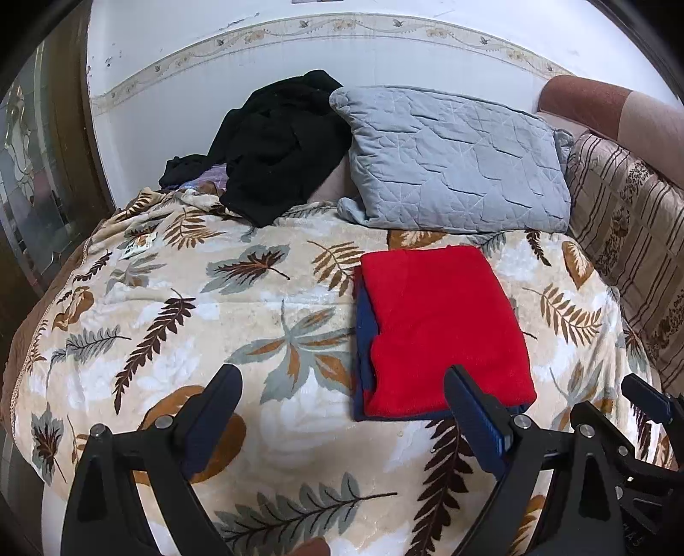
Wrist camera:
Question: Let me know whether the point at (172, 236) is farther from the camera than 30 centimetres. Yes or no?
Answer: yes

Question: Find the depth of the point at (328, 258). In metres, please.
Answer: 0.441

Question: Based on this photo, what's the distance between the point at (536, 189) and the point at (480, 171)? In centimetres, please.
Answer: 16.7

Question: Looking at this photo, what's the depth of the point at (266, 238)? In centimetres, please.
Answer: 48.3

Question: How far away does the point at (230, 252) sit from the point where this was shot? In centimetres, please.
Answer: 46.5

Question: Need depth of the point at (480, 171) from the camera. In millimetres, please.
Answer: 445

